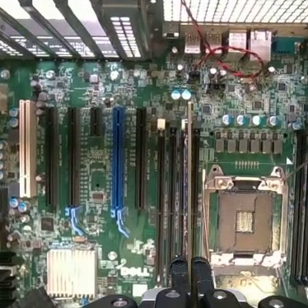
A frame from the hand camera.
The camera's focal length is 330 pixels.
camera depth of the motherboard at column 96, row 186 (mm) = 300
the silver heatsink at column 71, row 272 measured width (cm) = 4.7
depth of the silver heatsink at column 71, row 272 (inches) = 11.7
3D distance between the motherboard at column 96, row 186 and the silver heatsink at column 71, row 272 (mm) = 81
